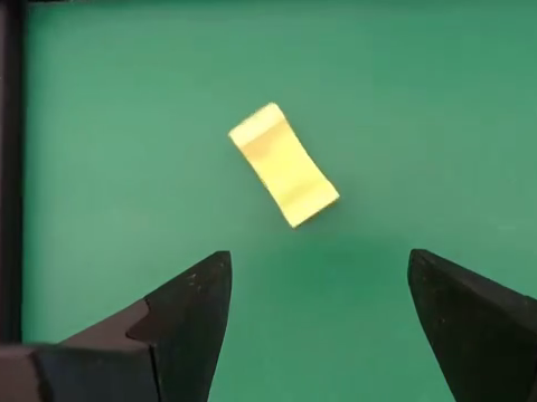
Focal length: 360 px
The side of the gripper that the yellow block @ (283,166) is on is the left.
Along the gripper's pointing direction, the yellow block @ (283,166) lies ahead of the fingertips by 9.5 cm.
